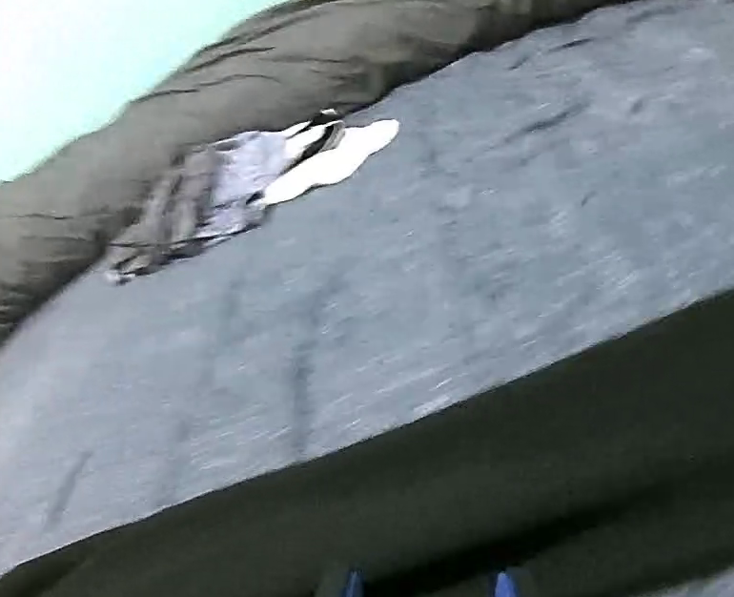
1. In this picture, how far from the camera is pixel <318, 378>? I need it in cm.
37.1 centimetres
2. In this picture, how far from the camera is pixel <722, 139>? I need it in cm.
35.6 centimetres
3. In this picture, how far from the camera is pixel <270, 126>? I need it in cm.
82.3 centimetres
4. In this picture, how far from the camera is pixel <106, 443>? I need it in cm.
46.6 centimetres
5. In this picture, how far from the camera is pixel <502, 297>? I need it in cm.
34.0 centimetres
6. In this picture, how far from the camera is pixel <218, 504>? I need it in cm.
27.4 centimetres
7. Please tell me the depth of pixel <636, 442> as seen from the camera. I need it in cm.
18.9 centimetres
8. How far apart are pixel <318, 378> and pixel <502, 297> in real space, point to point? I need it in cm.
12.5 centimetres
